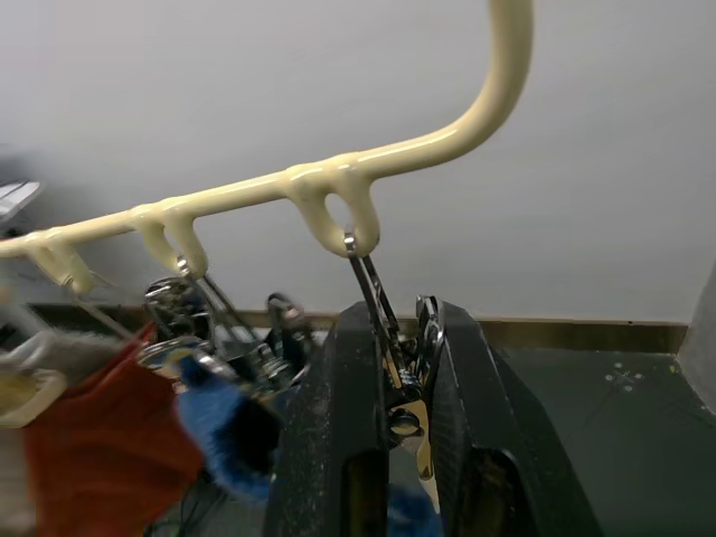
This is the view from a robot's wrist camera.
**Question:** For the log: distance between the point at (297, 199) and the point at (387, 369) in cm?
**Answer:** 4.2 centimeters

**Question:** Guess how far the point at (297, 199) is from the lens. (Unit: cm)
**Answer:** 9.5 centimeters

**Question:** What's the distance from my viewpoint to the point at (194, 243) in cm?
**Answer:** 11.6 centimeters

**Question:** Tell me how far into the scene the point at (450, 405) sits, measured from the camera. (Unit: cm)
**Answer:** 7.2 centimeters

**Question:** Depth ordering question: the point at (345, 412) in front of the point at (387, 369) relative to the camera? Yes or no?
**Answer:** yes

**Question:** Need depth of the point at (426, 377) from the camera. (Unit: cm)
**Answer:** 8.7 centimeters

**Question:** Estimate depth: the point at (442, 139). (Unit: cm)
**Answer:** 8.7 centimeters

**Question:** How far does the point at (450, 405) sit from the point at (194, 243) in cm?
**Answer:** 7.9 centimeters

